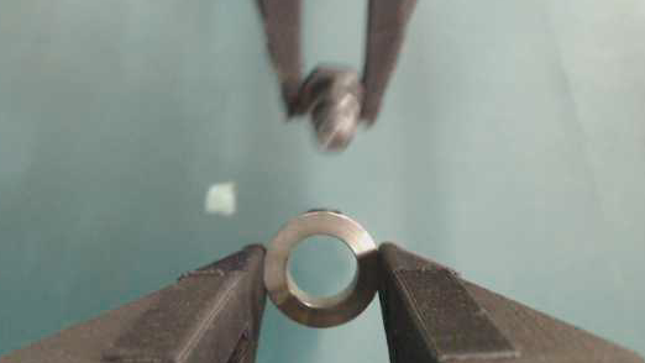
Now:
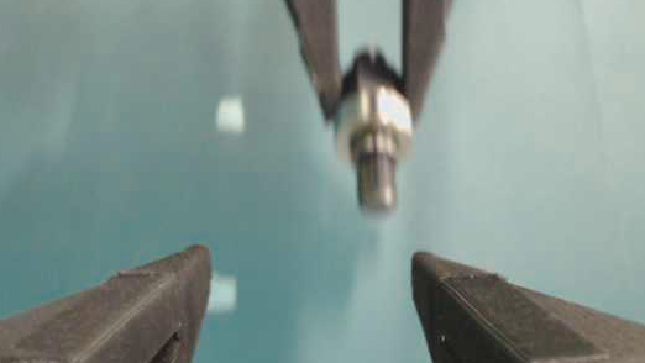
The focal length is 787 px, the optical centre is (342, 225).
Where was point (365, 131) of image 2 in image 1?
moved
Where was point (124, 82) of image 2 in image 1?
[78, 152]
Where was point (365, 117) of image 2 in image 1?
moved
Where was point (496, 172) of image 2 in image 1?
[481, 248]
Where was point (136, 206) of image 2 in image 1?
[85, 281]
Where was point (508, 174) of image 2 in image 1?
[494, 250]
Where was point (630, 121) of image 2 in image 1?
[618, 199]
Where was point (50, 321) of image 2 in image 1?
on the gripper
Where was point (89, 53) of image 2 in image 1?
[42, 124]
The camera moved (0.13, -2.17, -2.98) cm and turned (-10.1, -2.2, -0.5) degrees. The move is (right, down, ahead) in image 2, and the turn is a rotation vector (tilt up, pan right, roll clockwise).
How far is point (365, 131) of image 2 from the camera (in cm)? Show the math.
Same point in image 1: it moved, so can't triangulate
Depth by eye ~ 21.6 cm
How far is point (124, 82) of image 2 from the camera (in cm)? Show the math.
Same point in image 1: (78, 152)
Lens distortion: small
With the camera's turn undone = (78, 152) rotated by (10.1, 2.2, 0.5) degrees = (105, 8)
Parallax in y = 8 - 82 = -74 px
Pixels from centre = 8 - 225 = -217 px
Depth = (focal length * move down - pixels from centre * move ahead) / parallax = (787 * (-2.17) - (-217) * (-2.98)) / (-74) = (-1707.79 - 646.66) / (-74) = -2354.45 / (-74) = 31.8 cm
